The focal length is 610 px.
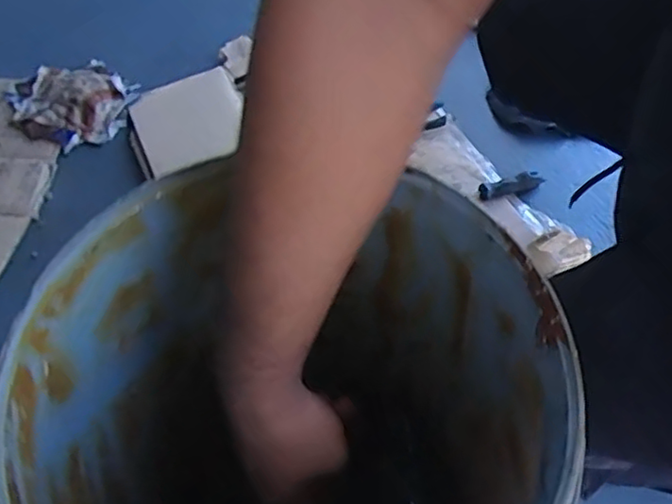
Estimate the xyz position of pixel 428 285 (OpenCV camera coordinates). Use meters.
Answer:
(0.070, 0.026, 0.464)

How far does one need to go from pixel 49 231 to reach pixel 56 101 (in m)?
0.247

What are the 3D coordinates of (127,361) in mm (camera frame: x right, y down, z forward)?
(-155, 81, 457)

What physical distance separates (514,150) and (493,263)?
58.8 cm

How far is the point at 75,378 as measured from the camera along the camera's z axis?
39.7 centimetres

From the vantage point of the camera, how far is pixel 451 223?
396 mm

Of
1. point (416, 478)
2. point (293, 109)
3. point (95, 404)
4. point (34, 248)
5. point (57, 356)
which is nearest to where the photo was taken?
point (293, 109)

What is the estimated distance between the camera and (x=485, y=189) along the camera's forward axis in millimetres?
854

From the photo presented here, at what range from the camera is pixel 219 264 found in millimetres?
476

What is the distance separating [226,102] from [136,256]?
2.044 ft

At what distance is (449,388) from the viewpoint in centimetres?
52.0

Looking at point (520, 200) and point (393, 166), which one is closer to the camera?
point (393, 166)

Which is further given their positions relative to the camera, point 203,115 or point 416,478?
point 203,115

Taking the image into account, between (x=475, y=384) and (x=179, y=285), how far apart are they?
0.768 feet

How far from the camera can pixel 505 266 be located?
37.3cm

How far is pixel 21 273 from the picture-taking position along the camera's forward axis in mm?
817

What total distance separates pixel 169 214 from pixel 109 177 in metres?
0.592

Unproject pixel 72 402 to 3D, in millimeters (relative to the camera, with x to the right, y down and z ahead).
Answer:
(-170, 97, 397)

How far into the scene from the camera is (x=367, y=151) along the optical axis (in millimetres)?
277

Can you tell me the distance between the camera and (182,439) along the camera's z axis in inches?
21.80

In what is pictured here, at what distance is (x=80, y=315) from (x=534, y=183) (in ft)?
2.206

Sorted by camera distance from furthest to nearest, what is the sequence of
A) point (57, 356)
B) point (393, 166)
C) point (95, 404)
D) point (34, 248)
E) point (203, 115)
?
point (203, 115)
point (34, 248)
point (95, 404)
point (57, 356)
point (393, 166)

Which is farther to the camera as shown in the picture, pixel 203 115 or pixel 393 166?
pixel 203 115
